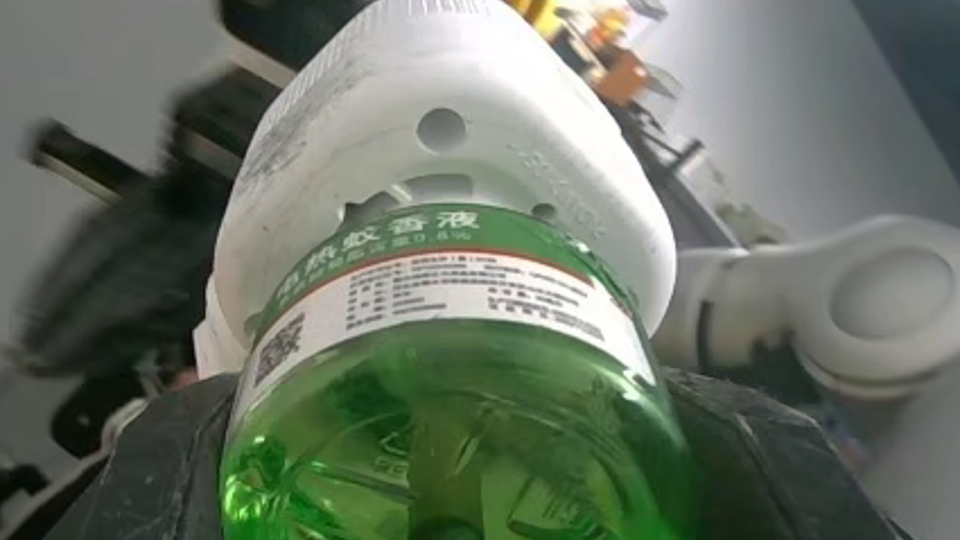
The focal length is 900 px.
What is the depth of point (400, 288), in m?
0.078
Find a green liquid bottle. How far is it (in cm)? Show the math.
Location: (457, 471)
Endpoints: (229, 442), (683, 442)
Apparent size = 683 - 229 = 454 px
Physical size: about 3.8 cm
Depth = focal length * physical size / apparent size = 900 * 3.8 / 454 = 7.5 cm
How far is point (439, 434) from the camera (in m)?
0.076
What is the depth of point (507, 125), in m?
0.109
